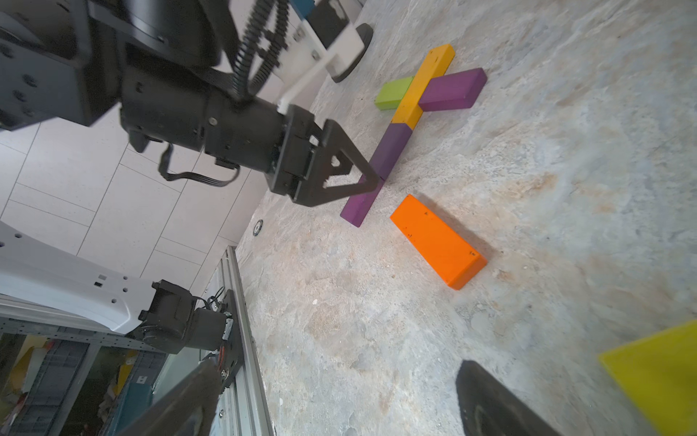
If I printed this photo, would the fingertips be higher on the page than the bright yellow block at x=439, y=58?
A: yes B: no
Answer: B
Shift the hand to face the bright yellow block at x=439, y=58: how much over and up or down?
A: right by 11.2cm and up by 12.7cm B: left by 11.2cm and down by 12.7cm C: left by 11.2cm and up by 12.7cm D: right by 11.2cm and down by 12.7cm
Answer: A
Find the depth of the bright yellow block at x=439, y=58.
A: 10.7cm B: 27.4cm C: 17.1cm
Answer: B
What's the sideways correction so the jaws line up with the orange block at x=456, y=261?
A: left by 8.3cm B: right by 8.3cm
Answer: B
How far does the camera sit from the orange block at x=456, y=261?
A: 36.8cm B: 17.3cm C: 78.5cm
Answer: B
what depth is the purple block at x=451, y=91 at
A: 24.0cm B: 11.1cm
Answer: A
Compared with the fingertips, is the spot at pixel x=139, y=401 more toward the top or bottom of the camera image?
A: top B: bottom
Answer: B
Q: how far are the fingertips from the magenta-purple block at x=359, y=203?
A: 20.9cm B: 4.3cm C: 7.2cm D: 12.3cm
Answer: A
